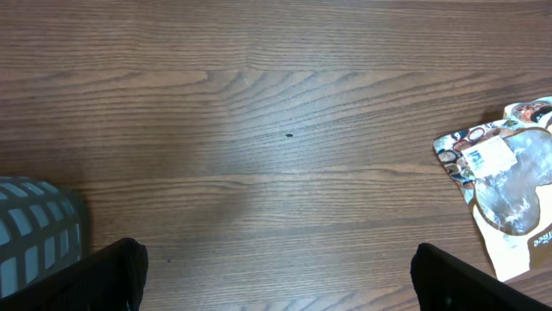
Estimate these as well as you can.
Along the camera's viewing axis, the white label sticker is 0.351 m out.
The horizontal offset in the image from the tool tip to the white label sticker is 0.268 m to the right.
